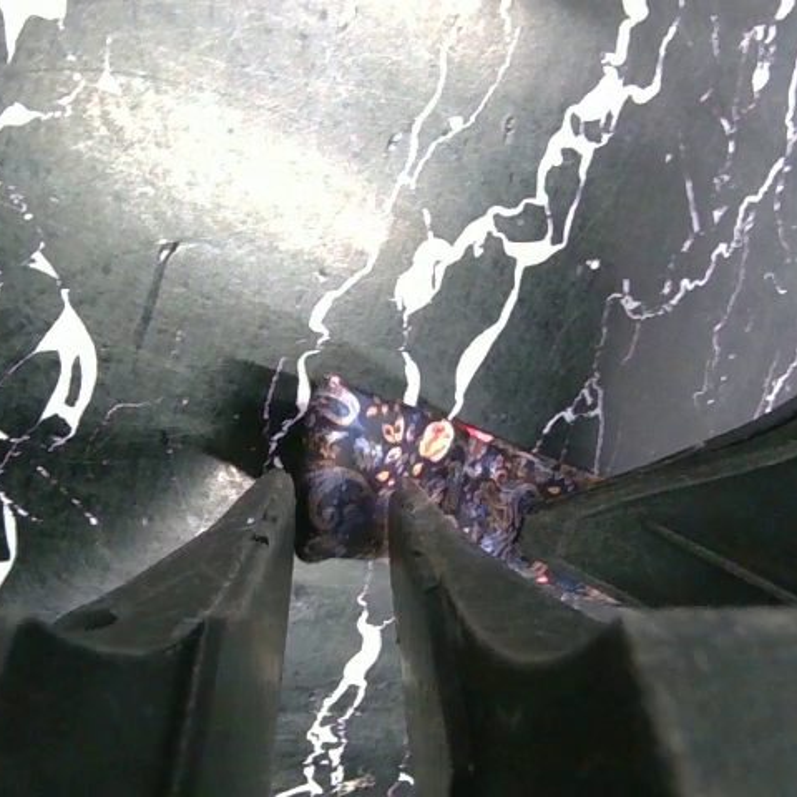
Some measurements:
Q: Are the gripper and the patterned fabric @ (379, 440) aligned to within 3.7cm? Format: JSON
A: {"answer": true}
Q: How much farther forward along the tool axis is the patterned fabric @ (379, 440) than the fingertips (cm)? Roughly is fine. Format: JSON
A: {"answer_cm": 2}
